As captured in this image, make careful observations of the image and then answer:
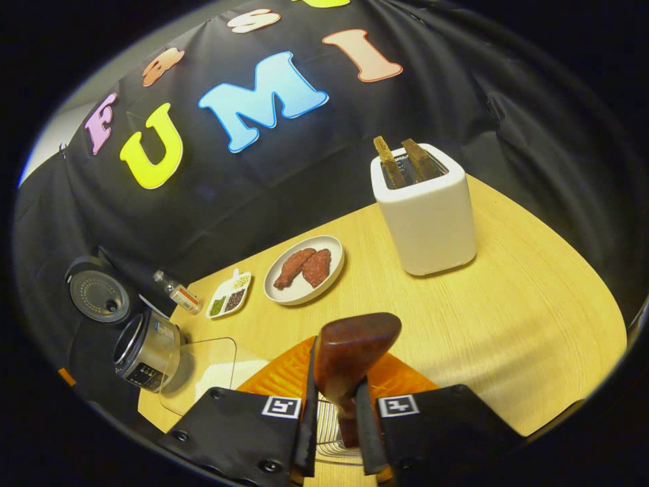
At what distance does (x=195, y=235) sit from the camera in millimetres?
760

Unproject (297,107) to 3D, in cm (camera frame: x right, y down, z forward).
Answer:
(-9.2, -49.7, 56.1)

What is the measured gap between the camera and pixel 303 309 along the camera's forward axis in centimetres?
39.9

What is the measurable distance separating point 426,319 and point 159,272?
0.727 meters

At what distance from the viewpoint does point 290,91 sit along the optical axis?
525mm

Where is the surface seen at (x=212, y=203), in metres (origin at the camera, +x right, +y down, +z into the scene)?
(-0.412, -0.166, 0.709)

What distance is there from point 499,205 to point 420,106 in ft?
1.705

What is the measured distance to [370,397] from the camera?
0.070 m

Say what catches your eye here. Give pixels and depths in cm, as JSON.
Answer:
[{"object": "dark brown wooden spoon", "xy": [351, 352], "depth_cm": 7.0}]

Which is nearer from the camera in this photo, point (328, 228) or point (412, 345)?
point (412, 345)

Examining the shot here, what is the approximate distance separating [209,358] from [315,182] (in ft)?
2.237

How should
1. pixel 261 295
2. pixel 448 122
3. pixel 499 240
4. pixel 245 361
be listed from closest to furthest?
pixel 499 240 → pixel 245 361 → pixel 261 295 → pixel 448 122

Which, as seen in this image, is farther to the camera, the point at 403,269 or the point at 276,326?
the point at 276,326

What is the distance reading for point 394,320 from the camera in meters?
0.076

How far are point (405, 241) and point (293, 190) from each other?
0.537 m

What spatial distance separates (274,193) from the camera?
719 millimetres

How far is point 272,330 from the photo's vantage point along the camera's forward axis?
39.1cm

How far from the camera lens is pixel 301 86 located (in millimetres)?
517
